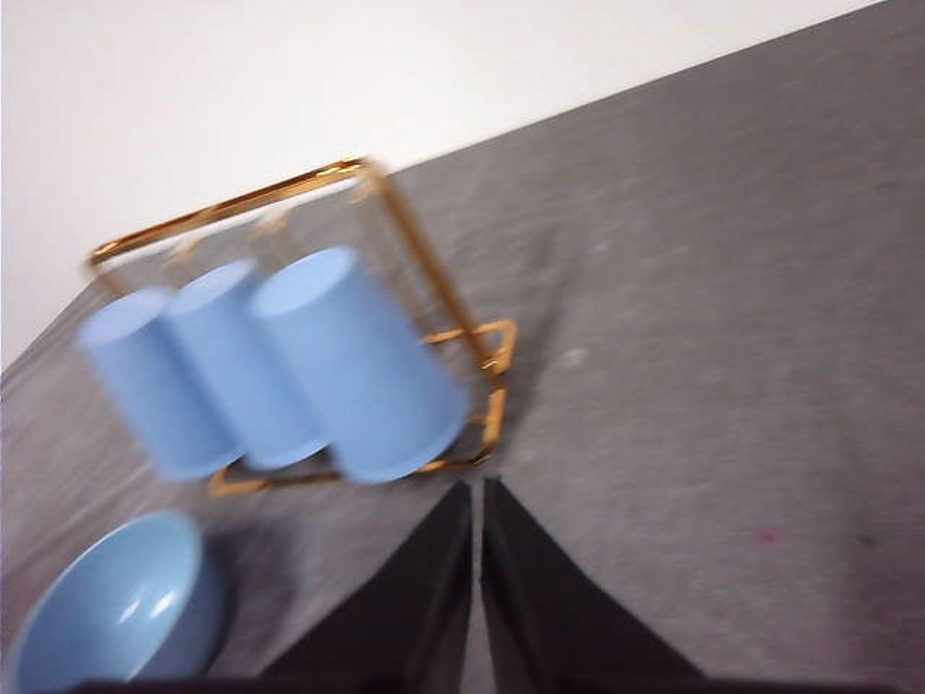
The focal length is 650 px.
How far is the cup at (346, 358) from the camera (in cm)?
33.7
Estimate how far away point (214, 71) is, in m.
0.762
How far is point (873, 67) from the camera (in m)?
0.509
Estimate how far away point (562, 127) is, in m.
0.677
